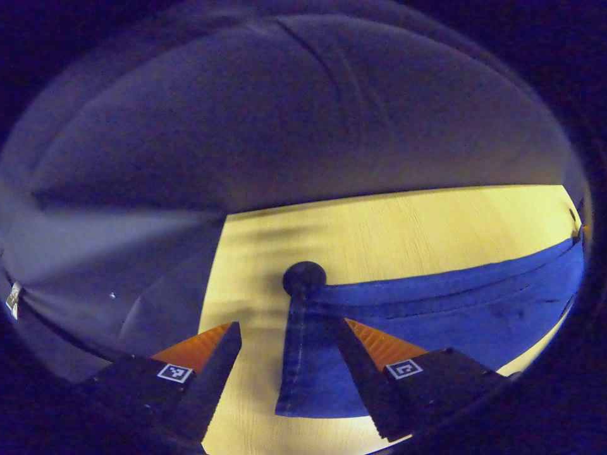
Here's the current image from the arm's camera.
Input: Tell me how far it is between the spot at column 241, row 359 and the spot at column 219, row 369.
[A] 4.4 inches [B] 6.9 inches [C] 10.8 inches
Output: [A] 4.4 inches
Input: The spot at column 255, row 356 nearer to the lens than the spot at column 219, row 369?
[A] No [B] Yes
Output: [A] No
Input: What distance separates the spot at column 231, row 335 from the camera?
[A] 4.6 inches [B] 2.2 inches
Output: [A] 4.6 inches
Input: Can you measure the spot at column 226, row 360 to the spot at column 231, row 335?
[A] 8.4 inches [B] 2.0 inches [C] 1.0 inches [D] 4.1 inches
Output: [C] 1.0 inches
